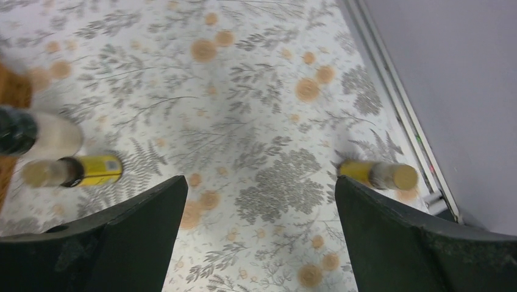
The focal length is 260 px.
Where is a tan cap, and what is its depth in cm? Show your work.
Location: (404, 173)
Opposite edges: (392, 177), (417, 177)
Apparent size = 417 − 392 = 25 px
Real size ≈ 2.7 cm
Distance from the camera = focal length × real size ÷ apparent size = 260 × 2.7 ÷ 25 = 28.1 cm
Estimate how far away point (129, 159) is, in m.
0.411
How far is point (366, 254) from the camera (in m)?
0.105
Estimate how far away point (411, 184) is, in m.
0.285
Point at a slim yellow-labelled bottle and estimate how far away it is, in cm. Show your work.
Location: (80, 170)
Opposite edges: (71, 157), (73, 187)
Apparent size = √((73 − 71)² + (187 − 157)²) = 30 px
Real size ≈ 3.4 cm
Distance from the camera = focal length × real size ÷ apparent size = 260 × 3.4 ÷ 30 = 29.5 cm
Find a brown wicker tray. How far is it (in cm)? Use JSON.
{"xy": [15, 83], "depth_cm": 36.9}
